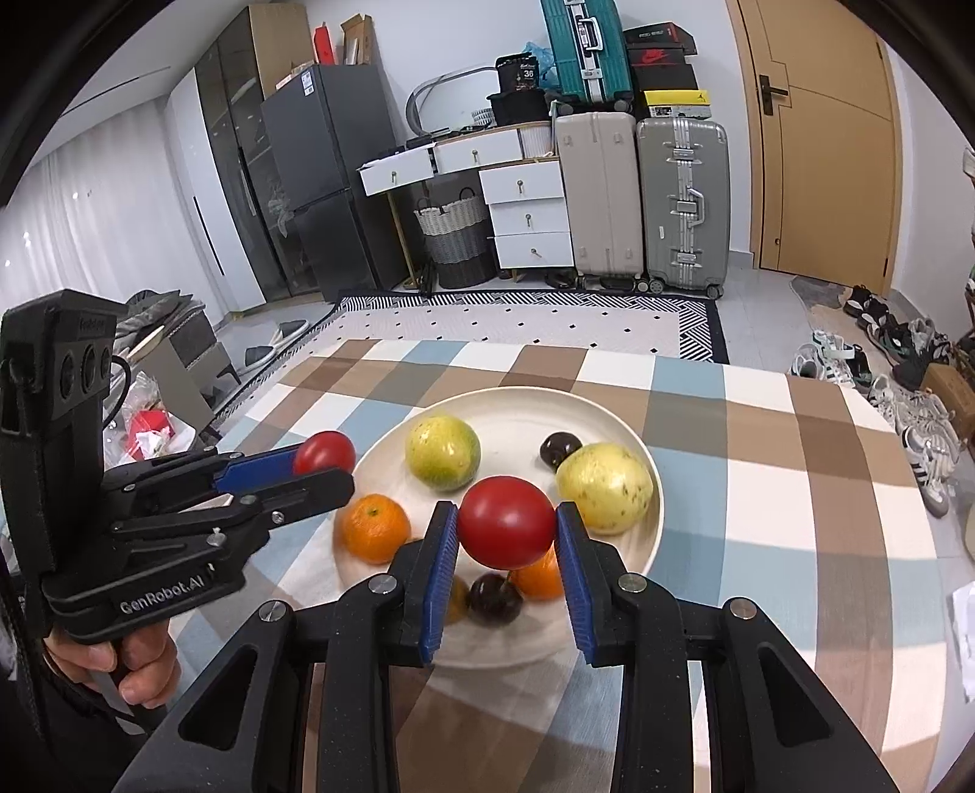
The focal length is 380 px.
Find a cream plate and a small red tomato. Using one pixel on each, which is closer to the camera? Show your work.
Cream plate: at (512, 422), depth ≈ 27.6 cm
Small red tomato: at (506, 521), depth ≈ 10.8 cm
Comparison: 10.8 < 27.6
Closer: small red tomato
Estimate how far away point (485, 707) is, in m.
0.142
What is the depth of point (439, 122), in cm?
150.3
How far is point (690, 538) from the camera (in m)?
0.189
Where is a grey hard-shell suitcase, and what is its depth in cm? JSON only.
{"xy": [685, 177], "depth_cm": 101.1}
